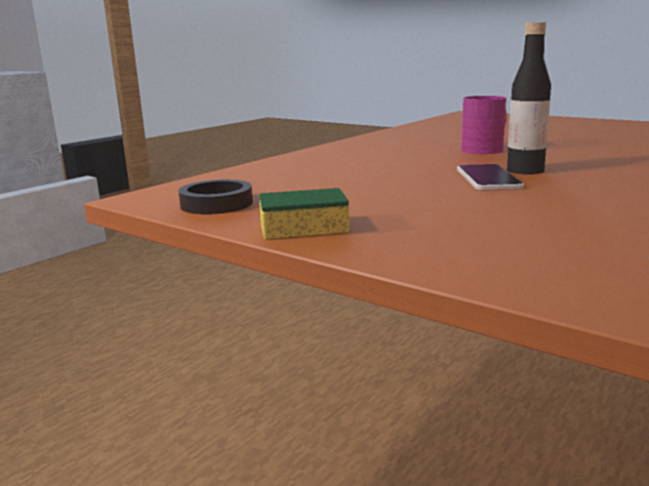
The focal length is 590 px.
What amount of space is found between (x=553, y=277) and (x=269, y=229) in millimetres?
305

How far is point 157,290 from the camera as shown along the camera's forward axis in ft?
7.320

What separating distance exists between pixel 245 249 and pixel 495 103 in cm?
62.7

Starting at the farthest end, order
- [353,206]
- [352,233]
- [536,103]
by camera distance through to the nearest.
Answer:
[536,103]
[353,206]
[352,233]

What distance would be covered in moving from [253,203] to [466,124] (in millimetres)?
491

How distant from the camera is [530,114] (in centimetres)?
90.0

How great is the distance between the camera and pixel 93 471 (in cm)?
131.1

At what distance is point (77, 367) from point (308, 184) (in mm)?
1153

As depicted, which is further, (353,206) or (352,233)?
(353,206)

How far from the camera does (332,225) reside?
2.216 feet

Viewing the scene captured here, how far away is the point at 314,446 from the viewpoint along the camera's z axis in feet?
4.444

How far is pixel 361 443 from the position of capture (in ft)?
4.450

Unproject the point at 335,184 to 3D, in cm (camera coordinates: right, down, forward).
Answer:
(1.7, -9.0, 90.7)

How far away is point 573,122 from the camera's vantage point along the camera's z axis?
1.446 meters

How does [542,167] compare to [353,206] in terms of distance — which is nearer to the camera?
[353,206]

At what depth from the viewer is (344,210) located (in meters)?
0.672

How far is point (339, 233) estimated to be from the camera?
682 mm

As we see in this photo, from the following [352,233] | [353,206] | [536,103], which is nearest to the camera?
[352,233]

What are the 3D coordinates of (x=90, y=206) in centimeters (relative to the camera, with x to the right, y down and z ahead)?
(-32.9, -5.2, 84.3)

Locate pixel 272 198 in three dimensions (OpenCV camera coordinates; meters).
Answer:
(-0.060, -0.052, 0.689)

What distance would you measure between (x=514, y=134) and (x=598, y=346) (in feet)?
1.812

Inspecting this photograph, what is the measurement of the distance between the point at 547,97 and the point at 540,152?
0.284 ft
